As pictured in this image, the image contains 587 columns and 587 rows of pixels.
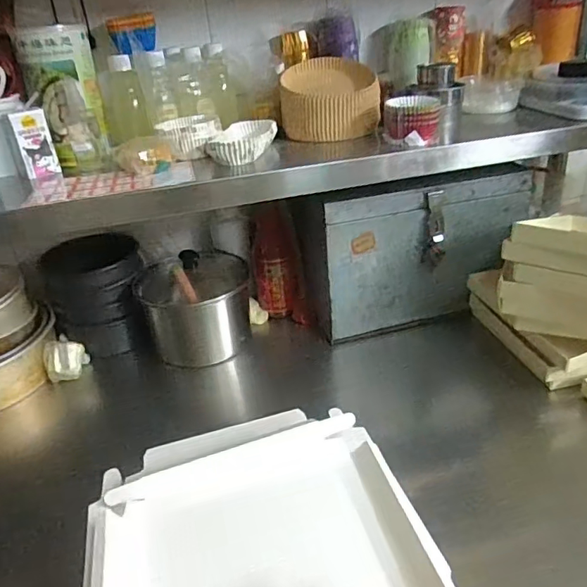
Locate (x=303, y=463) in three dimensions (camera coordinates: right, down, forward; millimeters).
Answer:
(12, 204, 614)

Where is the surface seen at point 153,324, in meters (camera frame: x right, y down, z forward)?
(-0.227, 0.050, 0.829)

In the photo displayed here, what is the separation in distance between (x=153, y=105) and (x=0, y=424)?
1.852 ft

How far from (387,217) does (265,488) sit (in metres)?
0.42

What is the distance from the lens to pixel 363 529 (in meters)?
0.53

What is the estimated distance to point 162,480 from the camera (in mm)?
605

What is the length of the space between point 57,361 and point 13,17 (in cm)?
50.4

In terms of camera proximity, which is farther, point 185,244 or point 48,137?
point 185,244

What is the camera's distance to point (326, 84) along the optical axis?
2.558 ft

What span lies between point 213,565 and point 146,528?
0.08 m

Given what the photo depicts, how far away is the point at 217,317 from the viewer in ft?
2.79

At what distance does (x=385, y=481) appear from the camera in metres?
0.55

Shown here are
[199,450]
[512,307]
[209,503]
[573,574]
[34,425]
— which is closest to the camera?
[573,574]

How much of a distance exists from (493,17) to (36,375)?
98.0 cm

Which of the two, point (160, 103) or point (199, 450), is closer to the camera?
point (199, 450)

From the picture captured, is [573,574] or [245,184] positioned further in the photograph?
[245,184]

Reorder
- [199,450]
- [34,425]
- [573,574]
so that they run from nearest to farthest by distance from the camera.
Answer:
[573,574] → [199,450] → [34,425]

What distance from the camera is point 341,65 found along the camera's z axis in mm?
818

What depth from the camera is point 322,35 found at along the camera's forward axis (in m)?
0.82

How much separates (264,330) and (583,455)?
20.75 inches

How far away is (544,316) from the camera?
28.57 inches

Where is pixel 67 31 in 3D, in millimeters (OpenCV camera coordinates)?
(-308, -357, 695)

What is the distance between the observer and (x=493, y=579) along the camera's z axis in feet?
1.62
